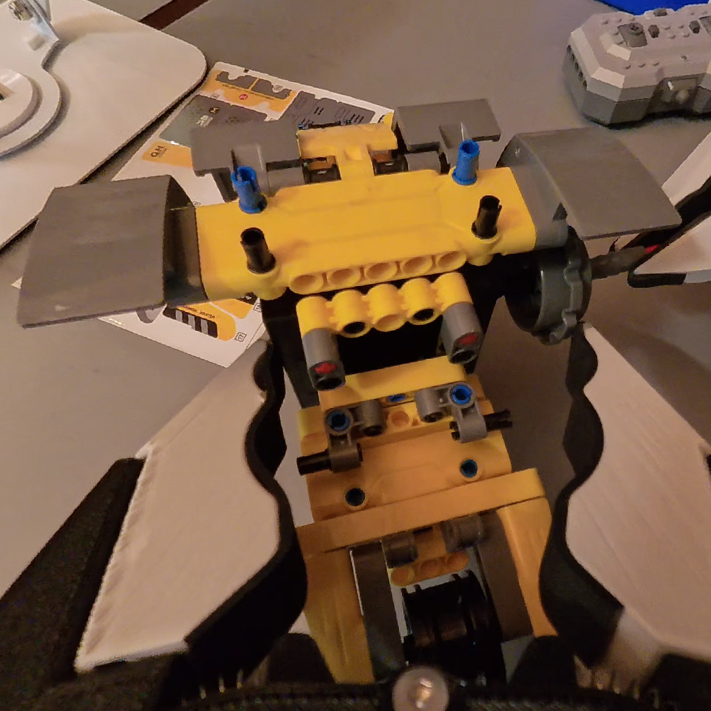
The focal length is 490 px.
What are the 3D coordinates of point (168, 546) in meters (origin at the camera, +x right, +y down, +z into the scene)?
(-0.027, 0.029, 0.076)

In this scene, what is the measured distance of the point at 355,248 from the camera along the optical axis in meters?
0.107

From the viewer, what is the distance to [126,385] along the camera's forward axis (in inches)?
9.52

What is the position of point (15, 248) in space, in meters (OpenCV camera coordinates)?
(-0.171, -0.053, 0.290)

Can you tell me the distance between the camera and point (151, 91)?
1.097ft

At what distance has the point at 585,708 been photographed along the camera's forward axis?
1.79 inches

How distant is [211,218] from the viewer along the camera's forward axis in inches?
4.39

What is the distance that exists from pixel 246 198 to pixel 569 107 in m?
0.272

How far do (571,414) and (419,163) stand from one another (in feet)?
0.226

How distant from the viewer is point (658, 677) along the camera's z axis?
5.2 cm

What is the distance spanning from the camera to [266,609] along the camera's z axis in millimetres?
68

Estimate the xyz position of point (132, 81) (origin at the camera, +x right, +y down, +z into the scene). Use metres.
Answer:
(-0.132, -0.167, 0.341)

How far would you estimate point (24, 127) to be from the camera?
0.321 meters

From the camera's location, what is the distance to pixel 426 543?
0.422 feet
